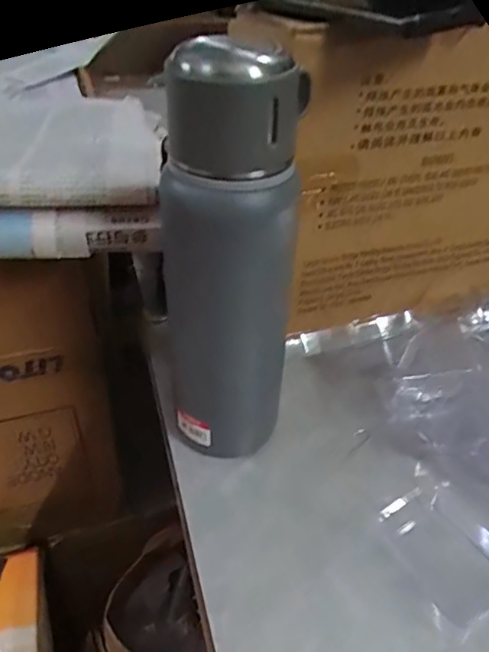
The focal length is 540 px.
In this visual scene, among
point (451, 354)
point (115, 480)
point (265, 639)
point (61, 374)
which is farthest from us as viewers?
point (115, 480)

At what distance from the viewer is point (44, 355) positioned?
0.536 metres

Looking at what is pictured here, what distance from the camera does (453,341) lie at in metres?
0.435

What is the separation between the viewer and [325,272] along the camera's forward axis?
0.483 m

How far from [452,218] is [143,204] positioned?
28.4cm

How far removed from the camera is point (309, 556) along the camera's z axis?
362 mm

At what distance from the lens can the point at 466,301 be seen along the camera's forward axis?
1.723 feet

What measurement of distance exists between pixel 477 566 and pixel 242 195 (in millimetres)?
277

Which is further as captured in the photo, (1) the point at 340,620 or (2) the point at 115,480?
(2) the point at 115,480

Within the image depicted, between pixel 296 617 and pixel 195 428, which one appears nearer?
pixel 296 617

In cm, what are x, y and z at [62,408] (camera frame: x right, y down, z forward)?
(-19.9, 9.0, 59.2)

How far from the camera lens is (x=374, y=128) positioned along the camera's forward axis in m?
0.410

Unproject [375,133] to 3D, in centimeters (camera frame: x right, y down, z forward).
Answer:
(10.0, -14.6, 41.3)

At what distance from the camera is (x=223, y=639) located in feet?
1.039

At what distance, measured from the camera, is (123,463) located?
681 mm

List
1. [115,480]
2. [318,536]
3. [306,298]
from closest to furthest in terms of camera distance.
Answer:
[318,536]
[306,298]
[115,480]

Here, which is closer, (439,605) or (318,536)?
(439,605)

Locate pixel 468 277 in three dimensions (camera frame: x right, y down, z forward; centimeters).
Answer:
(22.6, -4.9, 54.4)

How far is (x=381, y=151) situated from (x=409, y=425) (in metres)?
0.218

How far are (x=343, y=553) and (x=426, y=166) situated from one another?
0.309 m

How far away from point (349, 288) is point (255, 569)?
261 mm

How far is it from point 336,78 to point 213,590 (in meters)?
0.350

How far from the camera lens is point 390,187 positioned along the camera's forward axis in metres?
0.450
